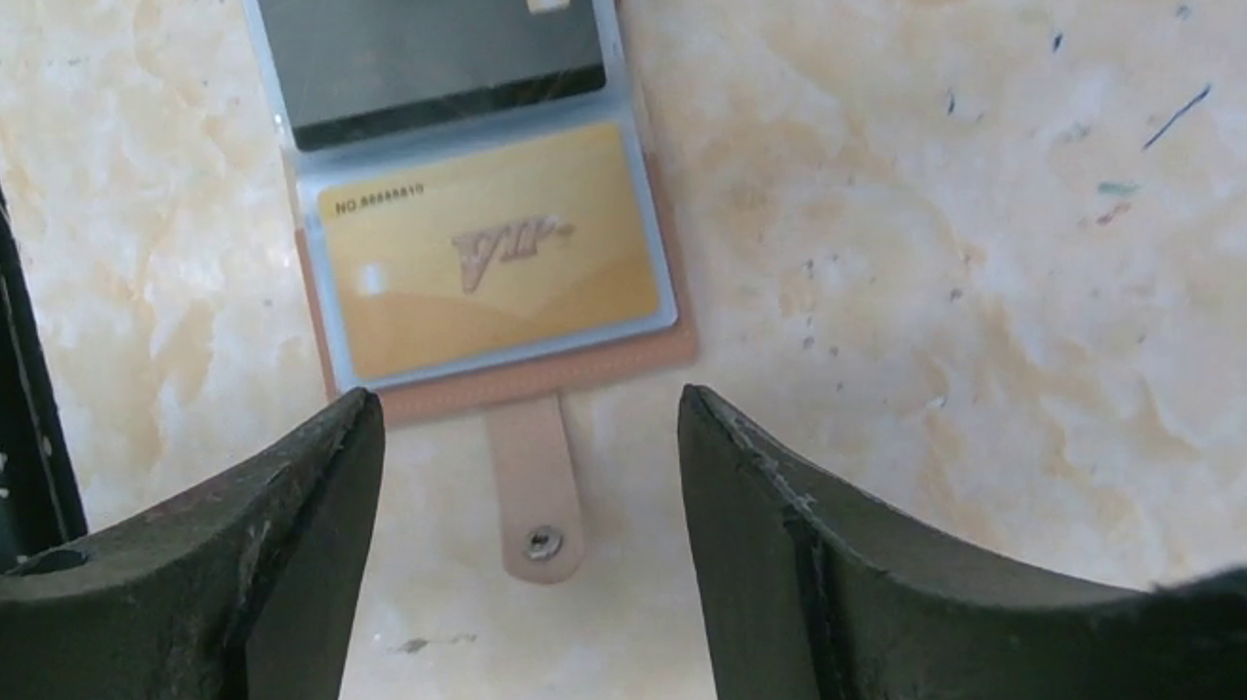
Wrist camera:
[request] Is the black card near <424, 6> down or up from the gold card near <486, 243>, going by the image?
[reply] Up
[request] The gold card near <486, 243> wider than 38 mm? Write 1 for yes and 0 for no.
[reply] 1
